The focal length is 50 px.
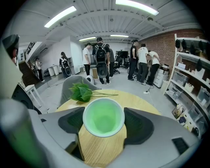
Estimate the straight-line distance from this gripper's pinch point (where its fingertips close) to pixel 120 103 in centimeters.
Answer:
19.7

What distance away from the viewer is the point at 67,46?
2.465 m

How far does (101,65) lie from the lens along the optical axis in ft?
4.634

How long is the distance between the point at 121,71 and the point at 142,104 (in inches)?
145.45

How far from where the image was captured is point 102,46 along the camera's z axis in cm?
121.4

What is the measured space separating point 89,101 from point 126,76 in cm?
279.6

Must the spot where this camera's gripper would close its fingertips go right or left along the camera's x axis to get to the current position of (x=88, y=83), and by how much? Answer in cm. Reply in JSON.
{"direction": "left", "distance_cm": 18.1}

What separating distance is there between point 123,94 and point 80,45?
17.822 feet

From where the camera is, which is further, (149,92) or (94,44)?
(94,44)

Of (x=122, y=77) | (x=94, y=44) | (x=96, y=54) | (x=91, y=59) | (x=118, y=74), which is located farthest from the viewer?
(x=91, y=59)

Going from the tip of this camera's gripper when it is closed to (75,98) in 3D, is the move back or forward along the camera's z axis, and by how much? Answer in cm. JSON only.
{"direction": "forward", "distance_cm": 16.3}

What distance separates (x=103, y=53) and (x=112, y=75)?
1.282m

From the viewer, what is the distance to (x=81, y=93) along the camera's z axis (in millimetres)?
253

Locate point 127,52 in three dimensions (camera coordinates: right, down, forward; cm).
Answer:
(246.0, -322.2, 437.1)

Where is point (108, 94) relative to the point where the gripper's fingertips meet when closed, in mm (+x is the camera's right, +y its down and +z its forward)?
(39, 22, 235)

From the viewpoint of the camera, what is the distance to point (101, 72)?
1.493 m

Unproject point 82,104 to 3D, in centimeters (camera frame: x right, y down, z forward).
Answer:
(-13.2, 12.6, 27.1)

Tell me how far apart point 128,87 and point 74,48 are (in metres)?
4.333

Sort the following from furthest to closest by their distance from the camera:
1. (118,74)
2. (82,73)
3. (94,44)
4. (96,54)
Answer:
(94,44) > (82,73) > (118,74) > (96,54)

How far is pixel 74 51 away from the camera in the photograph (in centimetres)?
296.8

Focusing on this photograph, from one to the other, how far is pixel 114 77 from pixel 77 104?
97.21 inches

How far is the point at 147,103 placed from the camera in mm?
232

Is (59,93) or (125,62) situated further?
(125,62)

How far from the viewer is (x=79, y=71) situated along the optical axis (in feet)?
12.788

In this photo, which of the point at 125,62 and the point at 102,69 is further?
the point at 125,62

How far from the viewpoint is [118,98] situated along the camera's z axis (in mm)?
299

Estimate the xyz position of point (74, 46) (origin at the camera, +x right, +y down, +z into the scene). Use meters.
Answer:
(-2.232, -2.759, 2.817)
